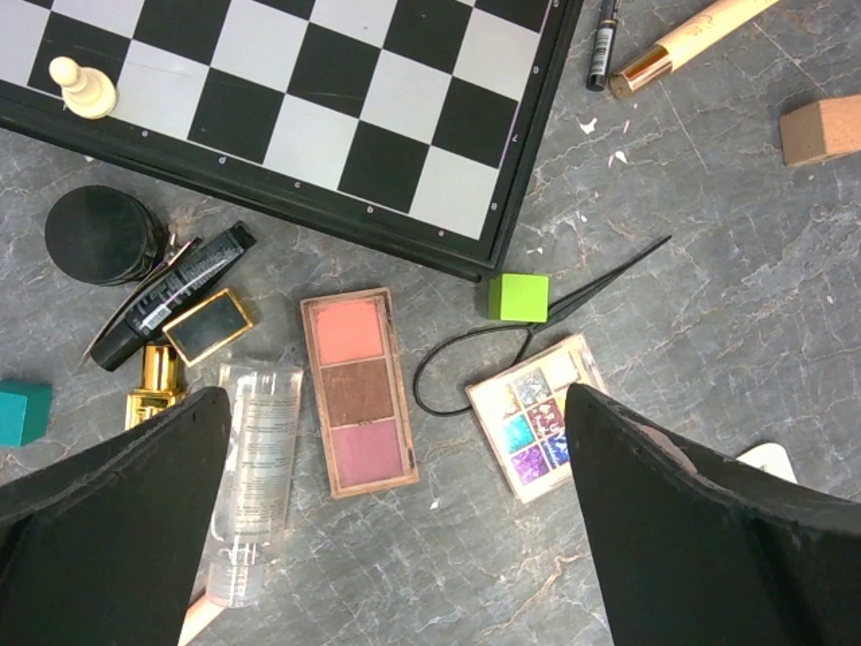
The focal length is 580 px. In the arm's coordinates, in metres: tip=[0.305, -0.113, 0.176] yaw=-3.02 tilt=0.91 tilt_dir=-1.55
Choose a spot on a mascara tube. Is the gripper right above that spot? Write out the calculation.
Mascara tube: pixel (189, 281)
Where the gripper would land: (362, 366)
Offset right in the picture ~ -0.084 m
Offset up in the picture ~ 0.044 m
Picture right, in the arm's axes = (cos(yaw), sin(yaw)) = (cos(-3.02), sin(-3.02)) = (-0.993, -0.121)
Picture up, in the arm's axes = (-sin(yaw), cos(yaw)) = (0.121, -0.993)
Move = offset right * picture right + offset up * picture up = -0.084 * (-0.993, -0.121) + 0.044 * (0.121, -0.993) = (0.089, -0.034) m
Target = tip + move = (0.305, -0.113) + (0.089, -0.034) = (0.394, -0.147) m
Distance to move = sqrt(0.089**2 + (-0.034)**2) = 0.095 m
Lined up (within 0.02 m)? 0.095 >= 0.02, so no
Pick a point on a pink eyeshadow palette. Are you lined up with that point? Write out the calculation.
Pink eyeshadow palette: pixel (347, 319)
Where the gripper would land: (362, 366)
Offset right in the picture ~ -0.007 m
Offset up in the picture ~ 0.025 m
Picture right, in the arm's axes = (cos(yaw), sin(yaw)) = (cos(-3.02), sin(-3.02)) = (-0.993, -0.121)
Picture up, in the arm's axes = (-sin(yaw), cos(yaw)) = (0.121, -0.993)
Move = offset right * picture right + offset up * picture up = -0.007 * (-0.993, -0.121) + 0.025 * (0.121, -0.993) = (0.010, -0.024) m
Target = tip + move = (0.305, -0.113) + (0.010, -0.024) = (0.315, -0.137) m
Distance to move = sqrt(0.010**2 + (-0.024)**2) = 0.026 m
Lined up (within 0.02 m)? 0.026 >= 0.02, so no
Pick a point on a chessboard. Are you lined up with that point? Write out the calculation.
Chessboard: pixel (347, 113)
Where the gripper would land: (362, 366)
Offset right in the picture ~ -0.008 m
Offset up in the picture ~ 0.120 m
Picture right, in the arm's axes = (cos(yaw), sin(yaw)) = (cos(-3.02), sin(-3.02)) = (-0.993, -0.121)
Picture up, in the arm's axes = (-sin(yaw), cos(yaw)) = (0.121, -0.993)
Move = offset right * picture right + offset up * picture up = -0.008 * (-0.993, -0.121) + 0.120 * (0.121, -0.993) = (0.022, -0.118) m
Target = tip + move = (0.305, -0.113) + (0.022, -0.118) = (0.327, -0.231) m
Distance to move = sqrt(0.022**2 + (-0.118)**2) = 0.120 m
Lined up (within 0.02 m)? 0.120 >= 0.02, so no
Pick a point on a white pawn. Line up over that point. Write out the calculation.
White pawn: pixel (85, 84)
Where the gripper would land: (362, 366)
Offset right in the picture ~ -0.117 m
Offset up in the picture ~ 0.122 m
Picture right, in the arm's axes = (cos(yaw), sin(yaw)) = (cos(-3.02), sin(-3.02)) = (-0.993, -0.121)
Picture up, in the arm's axes = (-sin(yaw), cos(yaw)) = (0.121, -0.993)
Move = offset right * picture right + offset up * picture up = -0.117 * (-0.993, -0.121) + 0.122 * (0.121, -0.993) = (0.131, -0.107) m
Target = tip + move = (0.305, -0.113) + (0.131, -0.107) = (0.436, -0.220) m
Distance to move = sqrt(0.131**2 + (-0.107)**2) = 0.169 m
Lined up already (within 0.02 m)? 0.169 >= 0.02, so no
